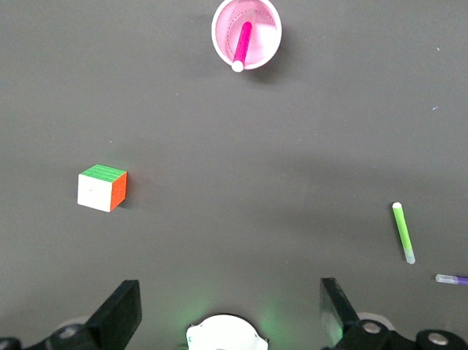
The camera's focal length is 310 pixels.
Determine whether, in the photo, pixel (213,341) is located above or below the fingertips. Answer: Below
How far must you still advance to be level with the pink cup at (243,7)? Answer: Approximately 27.9 cm
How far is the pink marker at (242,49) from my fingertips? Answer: Approximately 32.3 cm
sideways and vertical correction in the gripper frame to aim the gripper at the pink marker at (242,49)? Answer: 0.1 cm left; 21.2 cm up
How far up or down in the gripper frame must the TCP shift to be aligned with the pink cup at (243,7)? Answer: 27.9 cm up
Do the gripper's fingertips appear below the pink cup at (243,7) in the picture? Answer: Yes
